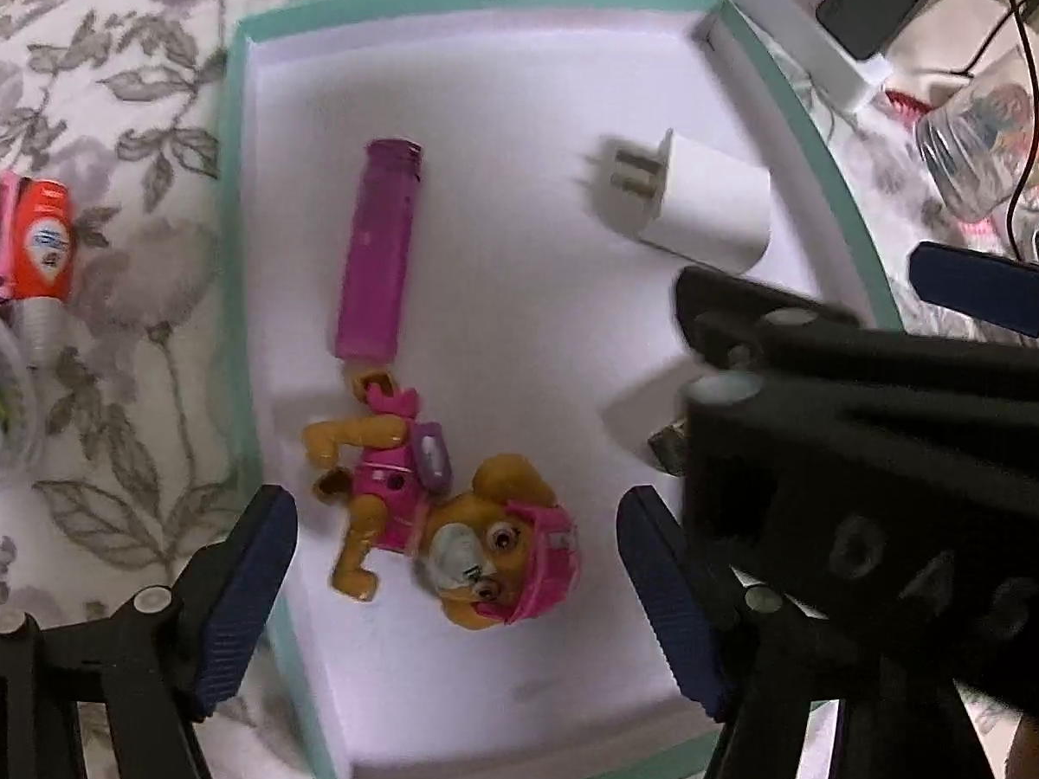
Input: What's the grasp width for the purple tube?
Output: 0.019 meters
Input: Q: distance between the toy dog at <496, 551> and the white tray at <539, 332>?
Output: 0.077 meters
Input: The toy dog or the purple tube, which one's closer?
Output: the toy dog
